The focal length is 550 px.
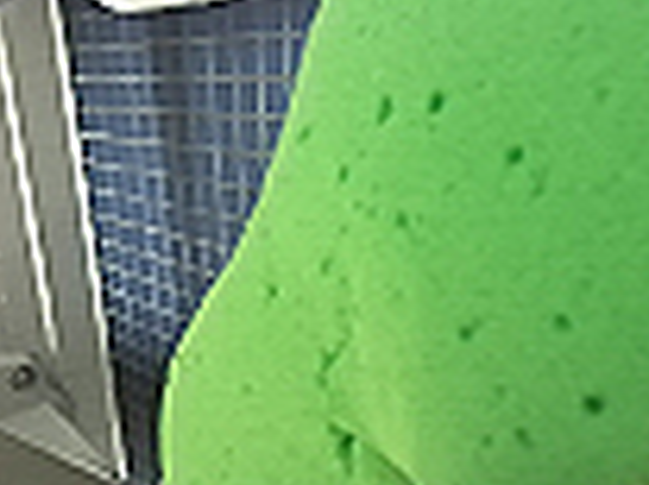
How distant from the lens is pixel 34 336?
3.557ft

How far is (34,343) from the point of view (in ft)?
3.564

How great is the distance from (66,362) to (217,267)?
475 millimetres

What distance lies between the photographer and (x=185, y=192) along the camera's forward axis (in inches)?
34.98

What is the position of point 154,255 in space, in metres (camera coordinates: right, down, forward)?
(-0.297, 0.022, 0.992)

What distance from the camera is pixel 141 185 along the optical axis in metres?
0.964

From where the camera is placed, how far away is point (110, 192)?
3.396 ft

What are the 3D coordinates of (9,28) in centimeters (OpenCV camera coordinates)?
(-52.8, -36.1, 96.3)

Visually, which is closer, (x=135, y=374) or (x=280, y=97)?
(x=280, y=97)

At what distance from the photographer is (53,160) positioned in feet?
3.438

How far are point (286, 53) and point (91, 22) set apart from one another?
44.9cm

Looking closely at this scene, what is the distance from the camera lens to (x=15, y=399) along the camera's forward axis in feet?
3.430

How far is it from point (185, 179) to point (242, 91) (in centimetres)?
19.6

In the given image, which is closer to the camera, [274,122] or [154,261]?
[274,122]

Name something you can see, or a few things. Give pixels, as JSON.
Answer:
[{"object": "bright green sponge", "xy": [608, 211]}]

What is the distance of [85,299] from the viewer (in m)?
1.138

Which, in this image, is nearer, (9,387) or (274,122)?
(274,122)

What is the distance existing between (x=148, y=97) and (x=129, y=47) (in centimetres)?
8.6
